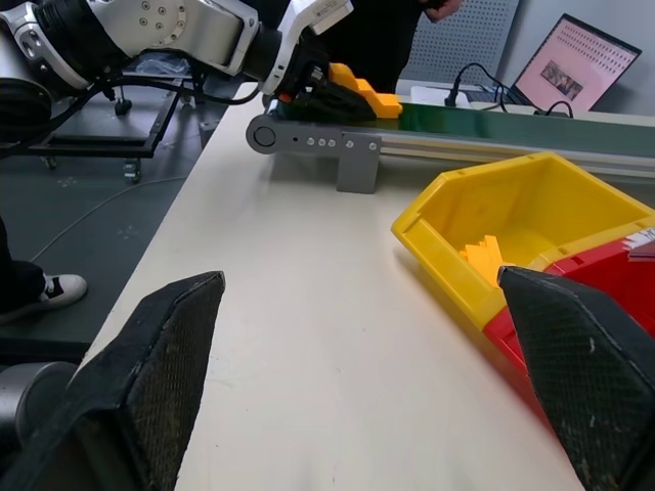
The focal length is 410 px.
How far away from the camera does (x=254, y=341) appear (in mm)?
278

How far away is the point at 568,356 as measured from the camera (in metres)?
0.075

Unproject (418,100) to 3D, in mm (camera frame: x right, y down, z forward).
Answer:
(145, -220, 610)

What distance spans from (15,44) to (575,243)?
1.402 ft

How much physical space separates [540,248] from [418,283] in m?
0.141

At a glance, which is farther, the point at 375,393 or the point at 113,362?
the point at 375,393

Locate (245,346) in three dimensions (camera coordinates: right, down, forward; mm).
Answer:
(-53, 68, 275)

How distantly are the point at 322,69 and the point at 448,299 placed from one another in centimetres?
23.4

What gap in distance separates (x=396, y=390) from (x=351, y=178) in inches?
9.27

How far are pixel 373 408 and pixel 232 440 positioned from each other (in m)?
0.084

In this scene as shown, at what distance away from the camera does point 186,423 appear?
0.076 meters

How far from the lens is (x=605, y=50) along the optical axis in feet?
3.109

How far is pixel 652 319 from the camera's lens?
0.301 m

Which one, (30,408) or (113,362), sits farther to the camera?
(30,408)

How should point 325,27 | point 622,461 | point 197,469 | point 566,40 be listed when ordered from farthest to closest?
point 566,40
point 325,27
point 197,469
point 622,461

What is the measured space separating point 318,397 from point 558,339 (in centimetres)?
19.3

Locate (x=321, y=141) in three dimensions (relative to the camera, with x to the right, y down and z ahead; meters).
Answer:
(-0.001, -0.103, 0.399)

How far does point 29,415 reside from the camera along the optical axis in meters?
0.295

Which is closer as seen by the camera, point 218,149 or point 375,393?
point 375,393

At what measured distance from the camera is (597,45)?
974 millimetres

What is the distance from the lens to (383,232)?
15.05 inches

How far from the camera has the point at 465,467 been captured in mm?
223

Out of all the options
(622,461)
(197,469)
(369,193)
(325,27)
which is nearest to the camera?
(622,461)
